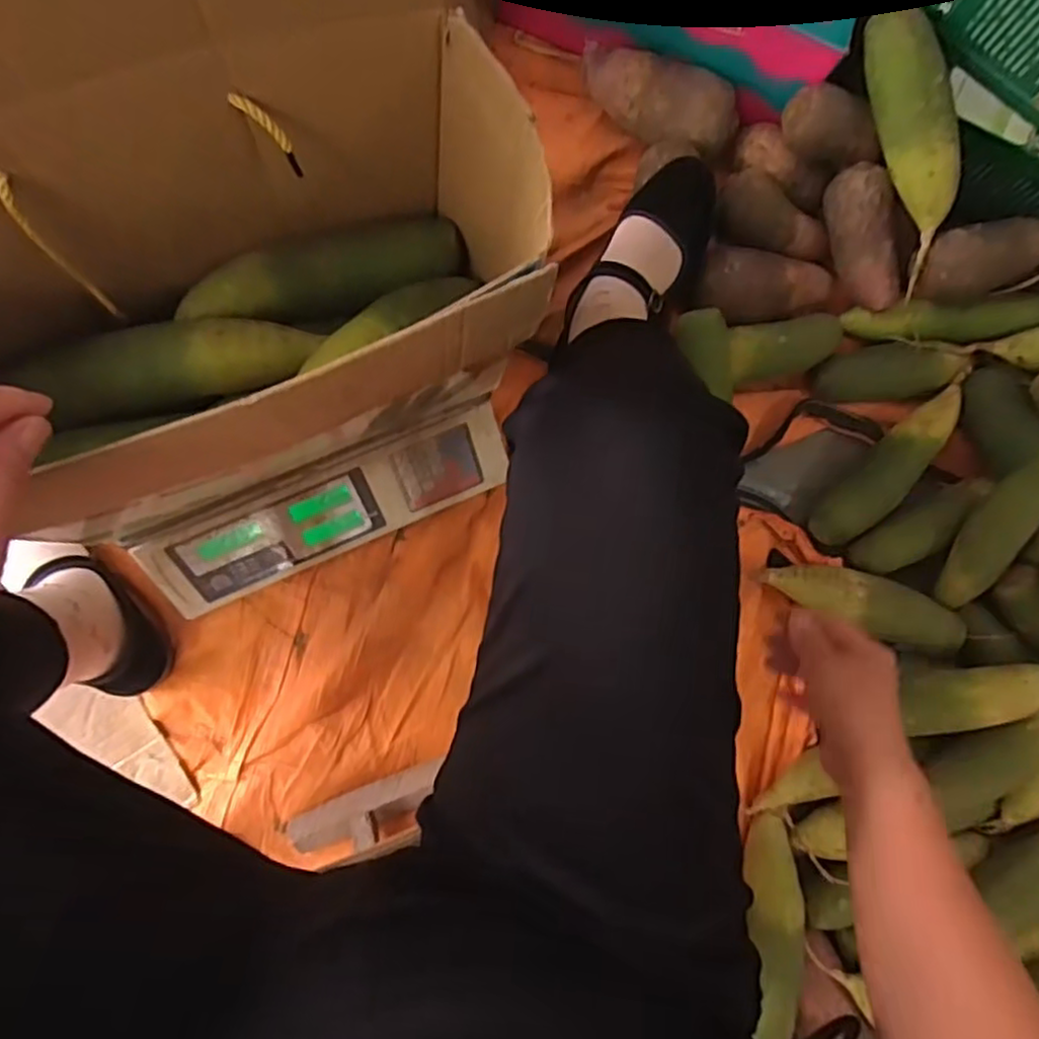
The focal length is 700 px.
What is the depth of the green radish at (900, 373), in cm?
75.0
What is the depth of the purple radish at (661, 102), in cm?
72.4
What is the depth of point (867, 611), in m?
0.678
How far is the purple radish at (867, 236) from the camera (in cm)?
72.1
